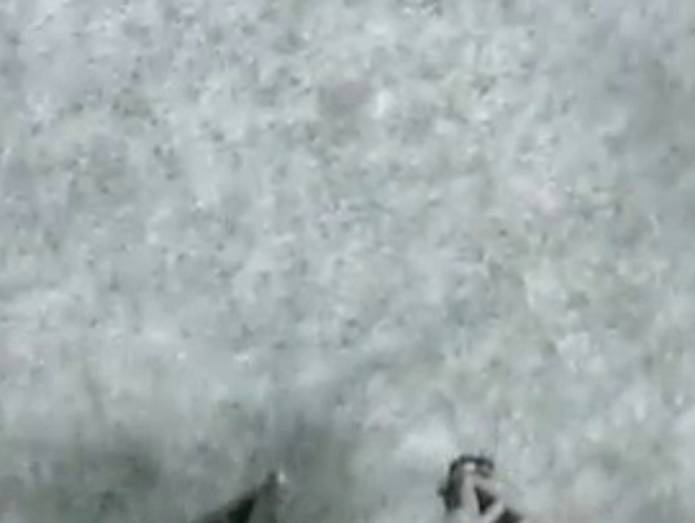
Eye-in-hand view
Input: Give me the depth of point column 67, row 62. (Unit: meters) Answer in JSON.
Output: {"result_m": 0.171}
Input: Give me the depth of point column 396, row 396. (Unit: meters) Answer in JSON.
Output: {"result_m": 0.151}
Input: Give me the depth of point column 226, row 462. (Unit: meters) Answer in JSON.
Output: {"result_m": 0.148}
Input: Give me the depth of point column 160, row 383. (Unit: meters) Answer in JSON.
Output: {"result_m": 0.152}
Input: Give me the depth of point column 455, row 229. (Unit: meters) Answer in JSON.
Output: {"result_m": 0.160}
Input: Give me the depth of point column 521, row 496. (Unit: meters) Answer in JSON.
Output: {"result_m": 0.146}
